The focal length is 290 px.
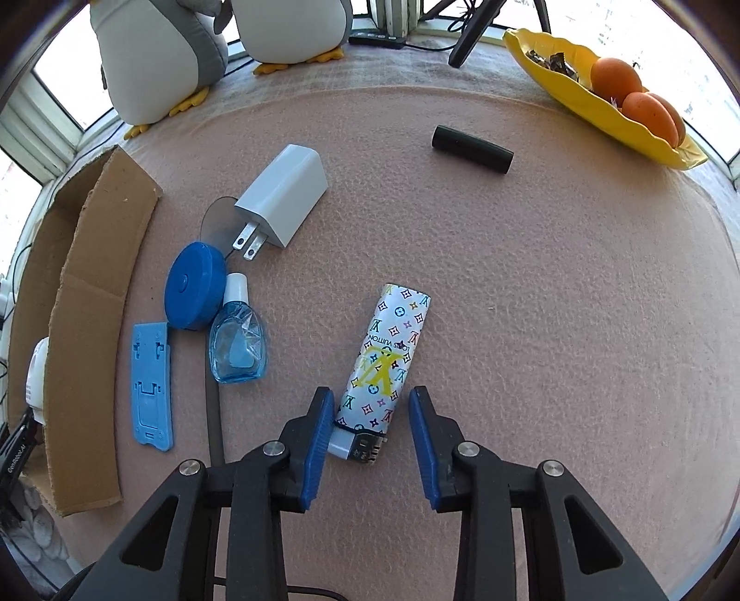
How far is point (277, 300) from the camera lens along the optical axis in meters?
0.141

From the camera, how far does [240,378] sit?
121mm

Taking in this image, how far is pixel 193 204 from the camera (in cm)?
16.6

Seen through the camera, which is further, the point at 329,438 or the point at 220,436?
the point at 220,436

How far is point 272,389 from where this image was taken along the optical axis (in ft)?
0.427

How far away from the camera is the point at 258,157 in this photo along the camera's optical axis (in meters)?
0.170

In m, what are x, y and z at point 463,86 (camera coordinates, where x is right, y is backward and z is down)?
(0.084, -0.183, -0.212)

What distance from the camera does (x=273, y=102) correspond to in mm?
191

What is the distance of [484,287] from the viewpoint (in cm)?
13.4

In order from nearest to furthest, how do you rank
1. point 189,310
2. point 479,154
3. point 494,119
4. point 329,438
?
point 329,438, point 189,310, point 479,154, point 494,119

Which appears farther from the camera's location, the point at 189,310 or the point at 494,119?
the point at 494,119

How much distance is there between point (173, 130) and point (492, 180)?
1.060 ft

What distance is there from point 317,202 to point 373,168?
4.1 cm

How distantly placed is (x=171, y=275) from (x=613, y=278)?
0.269m

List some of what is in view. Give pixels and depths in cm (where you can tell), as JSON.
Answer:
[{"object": "patterned lighter", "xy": [391, 364], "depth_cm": 11.3}, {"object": "grey disc", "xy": [219, 222], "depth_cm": 15.6}, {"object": "bench", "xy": [555, 287], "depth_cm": 13.1}, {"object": "cardboard box", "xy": [83, 323]}]

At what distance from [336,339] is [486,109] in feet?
0.702

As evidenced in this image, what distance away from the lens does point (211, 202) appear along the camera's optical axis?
164 millimetres

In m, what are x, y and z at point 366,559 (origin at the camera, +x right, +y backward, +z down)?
(-0.002, -0.105, 0.119)
